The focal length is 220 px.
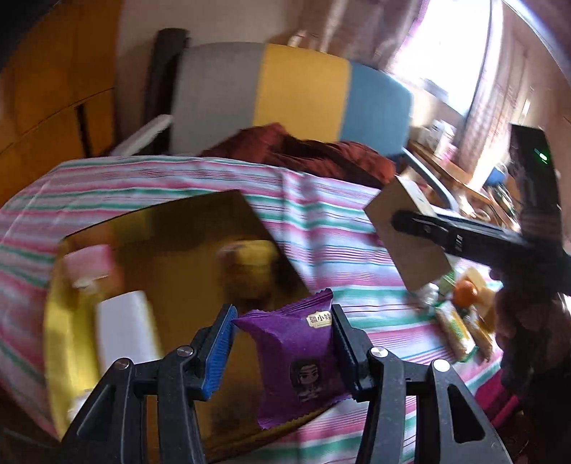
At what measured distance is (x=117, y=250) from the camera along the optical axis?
0.247 meters

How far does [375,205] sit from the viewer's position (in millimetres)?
252

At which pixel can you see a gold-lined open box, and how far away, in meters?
[171, 229], 0.284 meters

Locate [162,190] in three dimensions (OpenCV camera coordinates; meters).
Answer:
(-0.225, -0.080, 0.360)

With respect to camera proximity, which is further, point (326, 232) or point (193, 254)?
point (326, 232)

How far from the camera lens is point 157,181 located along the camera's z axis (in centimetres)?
37.9

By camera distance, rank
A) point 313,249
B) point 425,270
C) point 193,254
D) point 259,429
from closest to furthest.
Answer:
1. point 259,429
2. point 425,270
3. point 193,254
4. point 313,249

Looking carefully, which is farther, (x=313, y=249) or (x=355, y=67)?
(x=355, y=67)

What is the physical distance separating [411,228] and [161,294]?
28.5 centimetres

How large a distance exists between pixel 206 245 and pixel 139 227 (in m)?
0.100

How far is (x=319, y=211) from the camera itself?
1.272 feet

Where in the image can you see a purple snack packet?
[300,362]

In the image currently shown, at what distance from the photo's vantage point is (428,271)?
20.5 centimetres

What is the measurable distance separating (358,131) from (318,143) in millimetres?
457

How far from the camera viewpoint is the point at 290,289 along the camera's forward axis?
0.237 m

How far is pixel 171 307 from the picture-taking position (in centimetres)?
21.2

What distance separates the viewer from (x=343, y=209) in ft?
1.352

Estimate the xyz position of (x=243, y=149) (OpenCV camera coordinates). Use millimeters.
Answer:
(-108, -218, 552)

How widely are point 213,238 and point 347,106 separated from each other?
88.9cm
